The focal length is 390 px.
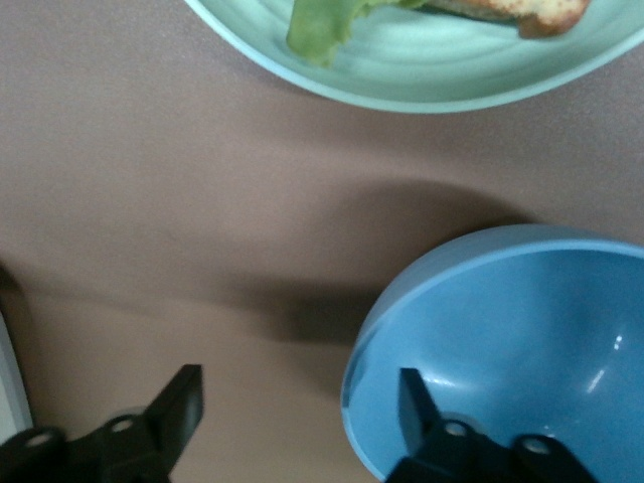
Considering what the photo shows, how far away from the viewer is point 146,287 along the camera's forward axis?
199mm

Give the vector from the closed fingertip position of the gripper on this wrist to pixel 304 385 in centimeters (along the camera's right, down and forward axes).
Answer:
(-0.1, 1.6, 5.3)

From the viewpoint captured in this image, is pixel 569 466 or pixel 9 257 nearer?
pixel 569 466

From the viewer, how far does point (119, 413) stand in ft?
0.800

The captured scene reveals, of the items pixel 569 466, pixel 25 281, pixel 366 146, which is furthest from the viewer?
pixel 25 281

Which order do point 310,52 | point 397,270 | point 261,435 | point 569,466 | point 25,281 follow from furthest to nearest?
point 261,435 → point 25,281 → point 397,270 → point 310,52 → point 569,466

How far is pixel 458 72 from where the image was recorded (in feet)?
0.426

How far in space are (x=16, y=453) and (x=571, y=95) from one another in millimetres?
203

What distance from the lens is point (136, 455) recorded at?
3.57 inches

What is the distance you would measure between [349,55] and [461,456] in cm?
12.5

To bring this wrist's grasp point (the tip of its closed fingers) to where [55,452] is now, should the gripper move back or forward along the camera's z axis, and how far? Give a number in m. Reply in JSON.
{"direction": "back", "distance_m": 0.065}

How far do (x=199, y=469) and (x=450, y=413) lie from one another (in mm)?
178

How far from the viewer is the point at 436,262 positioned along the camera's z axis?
12.9 centimetres

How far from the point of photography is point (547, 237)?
113mm

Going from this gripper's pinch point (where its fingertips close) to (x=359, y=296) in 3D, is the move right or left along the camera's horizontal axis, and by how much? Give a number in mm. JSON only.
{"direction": "right", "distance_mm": 27}

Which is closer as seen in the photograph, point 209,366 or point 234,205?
point 234,205

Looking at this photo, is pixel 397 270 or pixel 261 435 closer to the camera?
pixel 397 270

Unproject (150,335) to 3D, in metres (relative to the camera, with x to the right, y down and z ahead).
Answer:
(-0.096, 0.049, 0.213)

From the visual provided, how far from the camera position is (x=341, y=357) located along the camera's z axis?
20.7cm

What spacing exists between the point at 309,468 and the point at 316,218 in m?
0.172

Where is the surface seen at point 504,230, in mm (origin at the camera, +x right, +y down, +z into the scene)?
(63, -5, 136)

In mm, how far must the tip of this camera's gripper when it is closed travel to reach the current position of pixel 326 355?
44

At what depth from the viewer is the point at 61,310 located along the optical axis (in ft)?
0.692

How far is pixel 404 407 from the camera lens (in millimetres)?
143

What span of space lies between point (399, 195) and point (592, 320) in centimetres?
9.8

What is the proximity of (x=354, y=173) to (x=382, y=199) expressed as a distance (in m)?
0.017

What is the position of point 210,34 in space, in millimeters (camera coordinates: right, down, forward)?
(-43, -79, 145)
